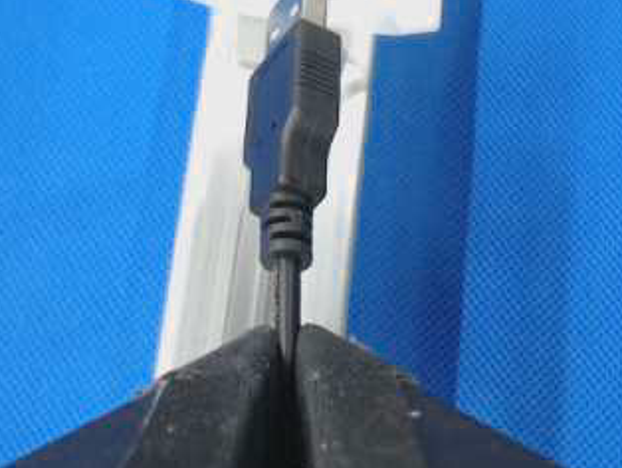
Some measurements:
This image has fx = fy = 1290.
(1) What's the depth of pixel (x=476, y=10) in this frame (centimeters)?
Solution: Around 25.7 centimeters.
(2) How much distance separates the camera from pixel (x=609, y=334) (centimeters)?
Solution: 22.9 centimeters.
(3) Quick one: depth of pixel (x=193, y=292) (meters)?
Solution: Roughly 0.202 meters.
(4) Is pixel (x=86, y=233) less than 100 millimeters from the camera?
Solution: no
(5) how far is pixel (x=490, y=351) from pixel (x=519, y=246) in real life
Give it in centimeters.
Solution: Around 2.1 centimeters, point to point.
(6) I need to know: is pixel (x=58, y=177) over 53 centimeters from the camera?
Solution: no
